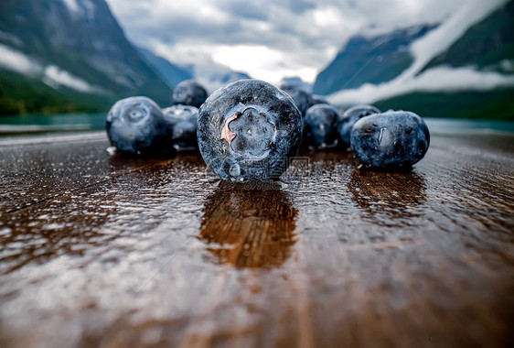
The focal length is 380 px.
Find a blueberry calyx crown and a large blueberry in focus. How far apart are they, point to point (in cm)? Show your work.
Blueberry calyx crown: at (249, 132), depth: about 5.7 cm
Large blueberry in focus: at (249, 131), depth: about 5.7 cm
Gap across the image: about 0.0 cm
Depth gap = 5.7 - 5.7 = 0.0 cm
Straight-line distance = sqrt(gap across the image^2 + depth gap^2) = sqrt(0.0^2 + 0.0^2) = 0.0 cm
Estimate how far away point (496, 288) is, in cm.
3.0
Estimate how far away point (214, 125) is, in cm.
5.8
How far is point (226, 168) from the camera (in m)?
0.060
